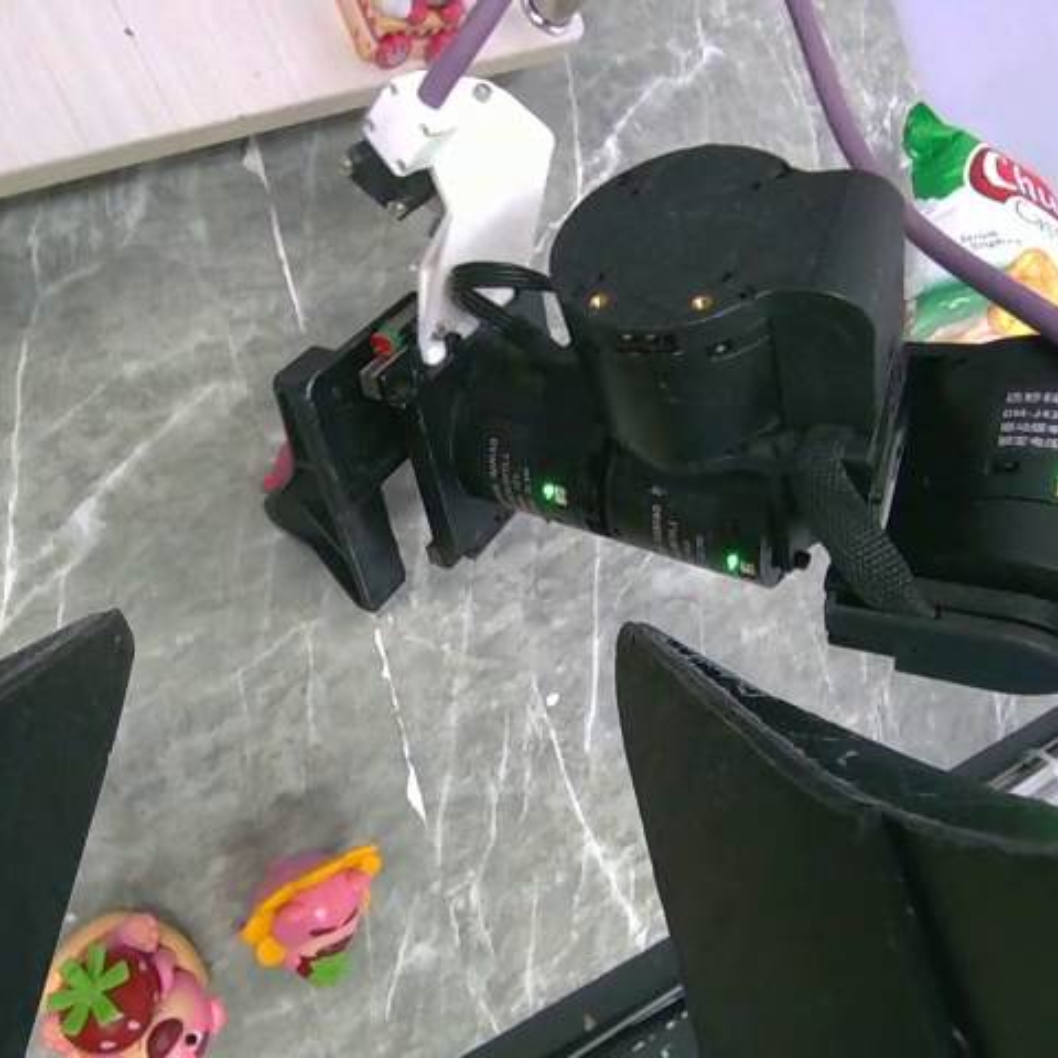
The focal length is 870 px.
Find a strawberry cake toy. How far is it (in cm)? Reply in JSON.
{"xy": [309, 898], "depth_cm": 30.3}
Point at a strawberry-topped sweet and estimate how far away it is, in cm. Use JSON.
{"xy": [104, 1003], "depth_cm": 26.7}
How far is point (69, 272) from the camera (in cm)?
35.5
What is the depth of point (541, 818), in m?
0.415
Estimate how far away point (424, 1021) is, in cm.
37.1
